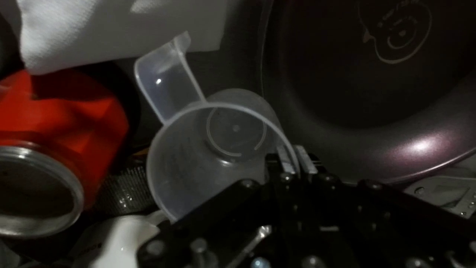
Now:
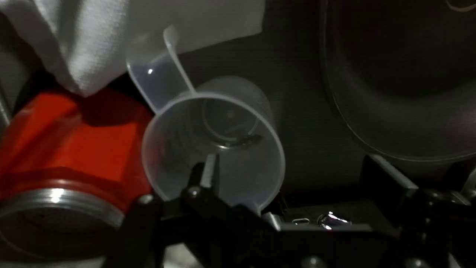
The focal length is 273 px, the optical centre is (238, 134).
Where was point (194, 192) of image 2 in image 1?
on the gripper
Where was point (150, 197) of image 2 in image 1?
on the gripper
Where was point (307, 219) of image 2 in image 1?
hidden
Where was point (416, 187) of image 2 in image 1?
on the gripper
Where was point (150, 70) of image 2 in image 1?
moved
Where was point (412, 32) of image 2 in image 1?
[349, 73]
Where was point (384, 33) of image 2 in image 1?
[327, 70]
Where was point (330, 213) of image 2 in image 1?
hidden
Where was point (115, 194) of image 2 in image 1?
[73, 162]
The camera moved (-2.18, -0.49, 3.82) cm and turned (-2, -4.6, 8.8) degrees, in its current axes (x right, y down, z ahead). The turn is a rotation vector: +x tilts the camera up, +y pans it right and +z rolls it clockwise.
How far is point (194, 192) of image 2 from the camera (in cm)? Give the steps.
Match in image 1: it moves with the camera, so can't triangulate
Estimated depth ~ 11.4 cm
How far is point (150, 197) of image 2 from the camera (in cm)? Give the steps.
Match in image 1: it moves with the camera, so can't triangulate
Estimated depth ~ 10.9 cm
